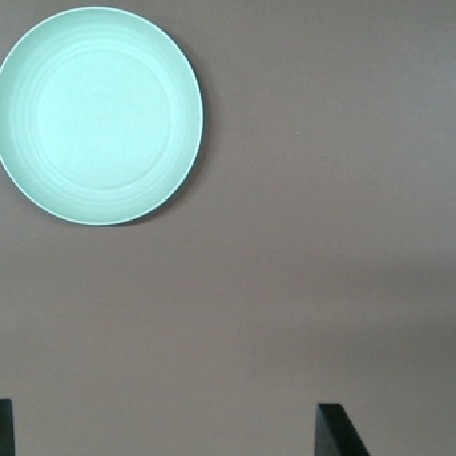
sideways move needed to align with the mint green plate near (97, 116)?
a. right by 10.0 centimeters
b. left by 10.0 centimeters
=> b. left by 10.0 centimeters
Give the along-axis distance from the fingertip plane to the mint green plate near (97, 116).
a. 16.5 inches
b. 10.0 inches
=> a. 16.5 inches
